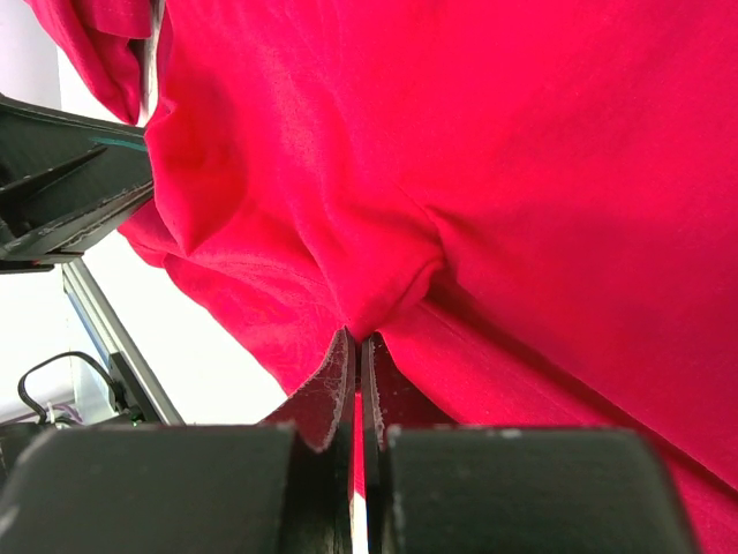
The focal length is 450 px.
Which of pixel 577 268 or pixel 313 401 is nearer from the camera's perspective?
pixel 313 401

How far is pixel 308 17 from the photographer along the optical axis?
16.0 centimetres

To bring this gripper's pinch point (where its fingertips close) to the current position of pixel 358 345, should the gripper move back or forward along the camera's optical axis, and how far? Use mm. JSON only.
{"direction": "back", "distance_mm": 19}

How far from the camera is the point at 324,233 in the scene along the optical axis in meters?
0.159

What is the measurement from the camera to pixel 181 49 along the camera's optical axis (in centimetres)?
21.9

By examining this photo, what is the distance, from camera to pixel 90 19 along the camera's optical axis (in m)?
0.261

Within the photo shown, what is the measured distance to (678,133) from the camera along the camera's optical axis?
0.095 m

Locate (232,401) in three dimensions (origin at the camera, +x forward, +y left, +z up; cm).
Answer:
(30.2, 9.0, -8.3)

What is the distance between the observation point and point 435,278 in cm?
14.3

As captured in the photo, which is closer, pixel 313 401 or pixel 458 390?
pixel 313 401

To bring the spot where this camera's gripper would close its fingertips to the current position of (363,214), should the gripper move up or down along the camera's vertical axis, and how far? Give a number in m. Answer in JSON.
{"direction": "up", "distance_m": 0.042}

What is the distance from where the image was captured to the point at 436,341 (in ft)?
0.489

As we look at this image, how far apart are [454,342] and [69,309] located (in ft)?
2.149

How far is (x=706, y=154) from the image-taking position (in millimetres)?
92

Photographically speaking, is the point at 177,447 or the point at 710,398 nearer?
the point at 177,447

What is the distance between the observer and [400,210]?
0.144 m

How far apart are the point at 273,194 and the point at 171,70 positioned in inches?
3.70

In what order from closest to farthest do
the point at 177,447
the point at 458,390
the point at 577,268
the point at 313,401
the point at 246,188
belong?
the point at 177,447 → the point at 313,401 → the point at 577,268 → the point at 458,390 → the point at 246,188

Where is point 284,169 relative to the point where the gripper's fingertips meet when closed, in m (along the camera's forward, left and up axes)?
(0.035, 0.032, 0.065)

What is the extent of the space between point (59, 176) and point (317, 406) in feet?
0.576

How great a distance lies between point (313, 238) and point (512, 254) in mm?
71

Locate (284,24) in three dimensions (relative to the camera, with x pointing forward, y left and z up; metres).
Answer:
(0.172, 0.032, 0.097)

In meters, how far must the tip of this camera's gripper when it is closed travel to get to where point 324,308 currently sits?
0.046

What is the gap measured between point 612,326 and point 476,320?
3.8 cm

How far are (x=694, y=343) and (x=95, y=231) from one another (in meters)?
0.237

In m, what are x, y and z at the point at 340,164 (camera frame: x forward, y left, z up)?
(0.155, 0.009, 0.039)

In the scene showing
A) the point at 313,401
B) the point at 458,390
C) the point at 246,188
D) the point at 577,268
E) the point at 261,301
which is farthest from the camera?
the point at 261,301
